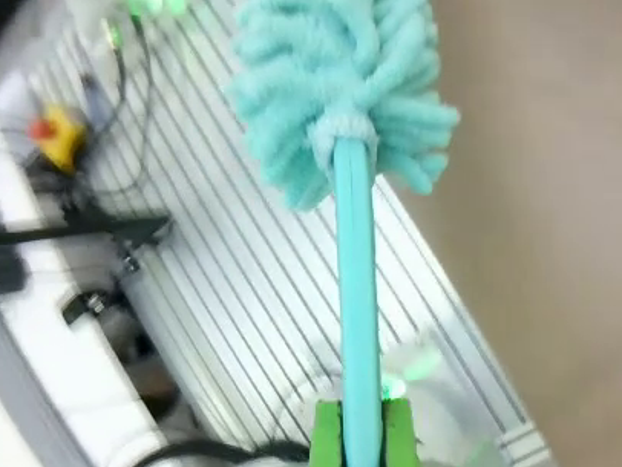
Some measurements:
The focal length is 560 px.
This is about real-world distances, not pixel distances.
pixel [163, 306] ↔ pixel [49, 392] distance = 27 cm
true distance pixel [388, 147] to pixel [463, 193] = 40 cm
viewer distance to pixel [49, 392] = 87 cm
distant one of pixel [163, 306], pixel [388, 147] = pixel [163, 306]
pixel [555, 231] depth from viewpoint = 50 cm
